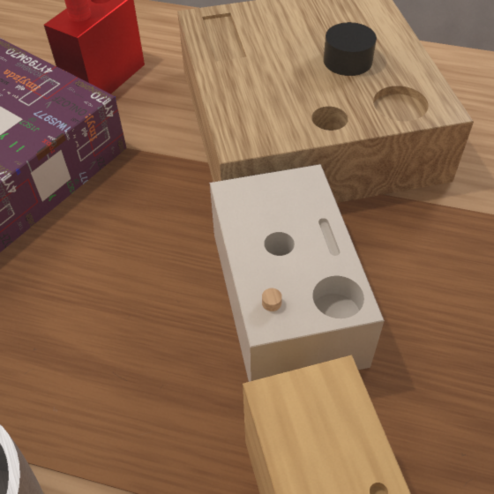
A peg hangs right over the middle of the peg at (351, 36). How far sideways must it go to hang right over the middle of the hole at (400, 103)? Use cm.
5.9

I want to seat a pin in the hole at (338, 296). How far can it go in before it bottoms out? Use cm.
1.8

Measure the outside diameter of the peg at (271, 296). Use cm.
1.1

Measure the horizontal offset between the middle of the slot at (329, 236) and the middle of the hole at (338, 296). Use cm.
4.3

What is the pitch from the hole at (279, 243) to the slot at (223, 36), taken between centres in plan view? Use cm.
20.8

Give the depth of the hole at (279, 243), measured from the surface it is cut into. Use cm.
2.1

